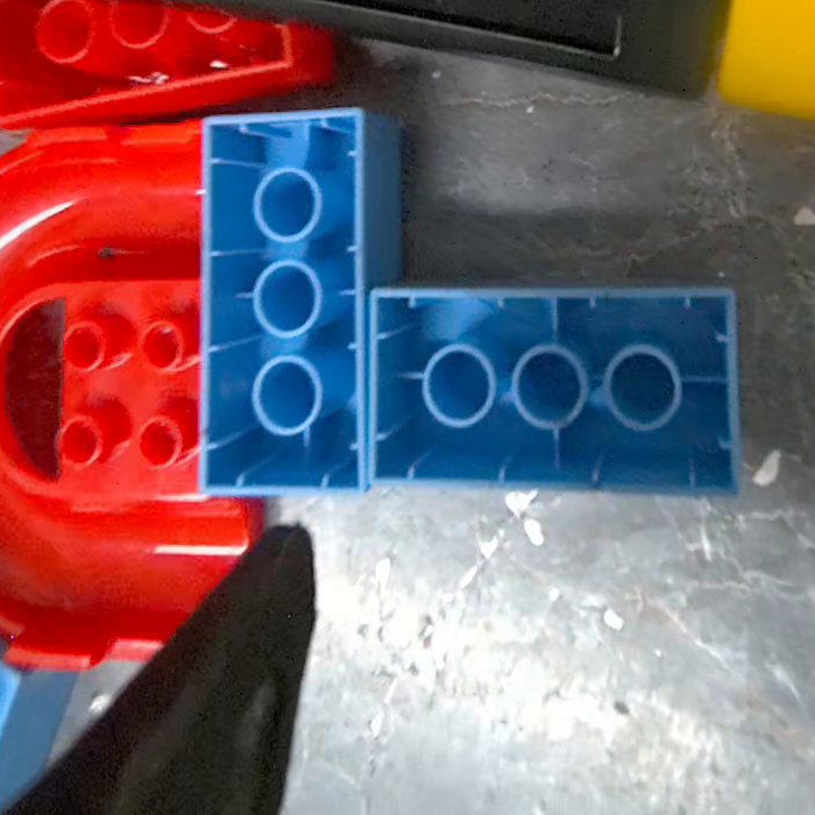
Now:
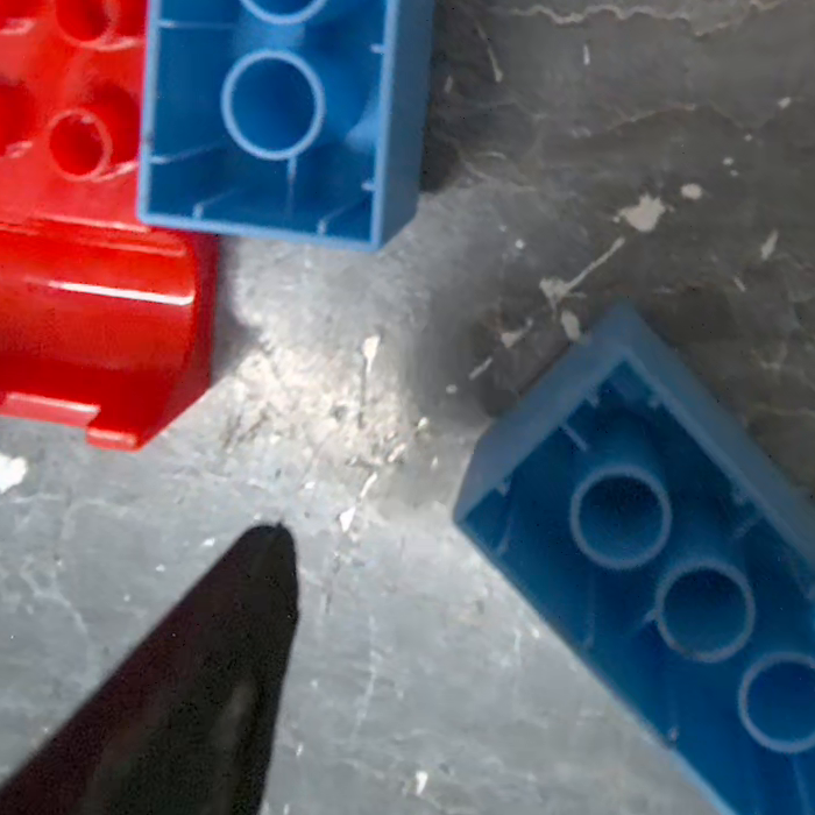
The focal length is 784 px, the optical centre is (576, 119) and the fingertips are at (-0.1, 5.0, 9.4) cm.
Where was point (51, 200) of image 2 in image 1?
[142, 485]
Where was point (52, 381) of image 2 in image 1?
[147, 627]
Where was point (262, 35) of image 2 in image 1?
[277, 346]
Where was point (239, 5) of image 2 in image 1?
[261, 327]
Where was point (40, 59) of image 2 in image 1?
[134, 384]
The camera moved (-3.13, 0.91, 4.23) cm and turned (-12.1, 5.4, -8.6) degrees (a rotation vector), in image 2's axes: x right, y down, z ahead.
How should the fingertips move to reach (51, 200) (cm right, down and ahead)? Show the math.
Match in image 1: (142, 485)
Lens distortion: small, but non-square pixels can throw off triangulation
Depth ~ 10.4 cm
Right of the camera = (x - centre x) * depth / focal length = (51 - 576) * 10.4 / 784 = -7.0 cm
Down from the camera = (y - centre y) * depth / focal length = (200 - 119) * 10.4 / 784 = 1.1 cm
From the fingertips = (right, down, depth) - fingertips = (-7.0, 1.1, 10.4) - (-0.1, 5.0, 9.4) = (-6.9, -3.9, 1.0) cm
Would closing now pinch that exact spot? no
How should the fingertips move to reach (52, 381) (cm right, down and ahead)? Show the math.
Match in image 1: (147, 627)
Lens distortion: small
Without the rotation = (147, 627) rotated by (12.1, -5.4, 8.6) degrees = (37, 371)
Shift in x = 37 - 52 = -15 px
Pixels from centre = 37 - 576 = -539 px
Depth = (focal length * move right - pixels from centre * move ahead) / shift = (784 * (-3.13) - (-539) * 4.23) / (-15) = (-2453.92 - (-2279.97)) / (-15) = -173.95 / (-15) = 11.6 cm
Right of the camera ~ -7.7 cm
Down from the camera ~ 3.6 cm
From the fingertips = (right, down, depth) - fingertips = (-7.7, 3.6, 11.6) - (-0.1, 5.0, 9.4) = (-7.6, -1.4, 2.2) cm
Would closing now pinch that exact spot? no
